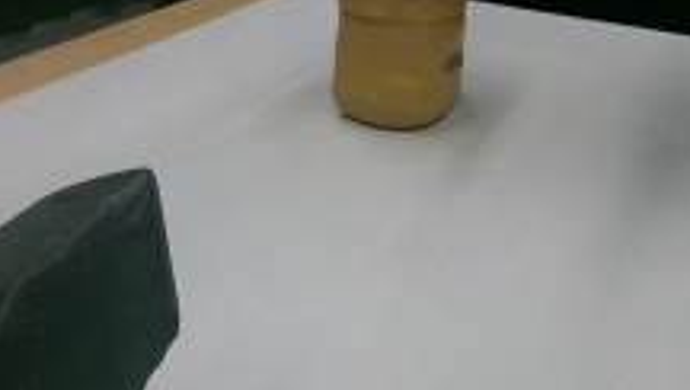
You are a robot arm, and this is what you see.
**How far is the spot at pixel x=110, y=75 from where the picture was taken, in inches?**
18.7

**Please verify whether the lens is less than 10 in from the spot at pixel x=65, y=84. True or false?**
False

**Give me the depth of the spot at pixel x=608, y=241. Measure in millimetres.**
294

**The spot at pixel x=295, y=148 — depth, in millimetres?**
379

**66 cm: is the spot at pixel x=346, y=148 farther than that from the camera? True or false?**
False

